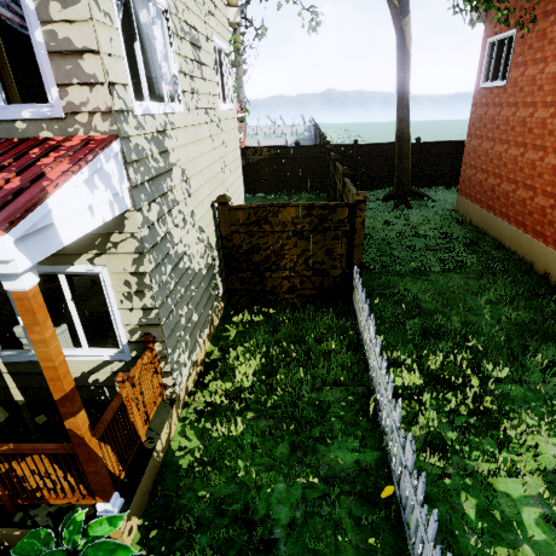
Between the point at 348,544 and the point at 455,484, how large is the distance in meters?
1.56

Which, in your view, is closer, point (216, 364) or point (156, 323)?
point (156, 323)

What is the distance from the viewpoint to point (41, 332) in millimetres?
3083

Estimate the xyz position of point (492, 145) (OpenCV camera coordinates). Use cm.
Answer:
(703, -426, 1280)

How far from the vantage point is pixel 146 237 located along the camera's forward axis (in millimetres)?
4826

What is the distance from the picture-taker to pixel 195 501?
444 cm

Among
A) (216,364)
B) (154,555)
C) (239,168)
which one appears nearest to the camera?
(154,555)

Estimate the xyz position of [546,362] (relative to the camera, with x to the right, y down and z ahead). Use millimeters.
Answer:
(4697, 1484, 6432)

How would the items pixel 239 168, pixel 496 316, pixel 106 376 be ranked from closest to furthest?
pixel 106 376 < pixel 496 316 < pixel 239 168

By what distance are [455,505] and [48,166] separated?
17.7 feet

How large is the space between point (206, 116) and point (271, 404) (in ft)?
18.6

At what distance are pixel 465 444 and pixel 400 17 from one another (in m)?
14.8

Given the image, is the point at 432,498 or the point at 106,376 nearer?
the point at 432,498

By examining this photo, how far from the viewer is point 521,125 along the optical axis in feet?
36.4

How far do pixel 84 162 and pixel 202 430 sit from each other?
148 inches

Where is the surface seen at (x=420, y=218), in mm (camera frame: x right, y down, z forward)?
(5529, -2242, 15040)

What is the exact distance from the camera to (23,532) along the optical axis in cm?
391

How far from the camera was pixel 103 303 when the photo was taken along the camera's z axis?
7.87m

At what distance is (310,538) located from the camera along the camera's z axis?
12.7 ft

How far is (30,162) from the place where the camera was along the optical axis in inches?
143

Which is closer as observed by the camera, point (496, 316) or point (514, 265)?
point (496, 316)

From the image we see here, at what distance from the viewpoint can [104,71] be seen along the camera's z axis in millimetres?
4071

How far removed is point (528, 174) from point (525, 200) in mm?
669
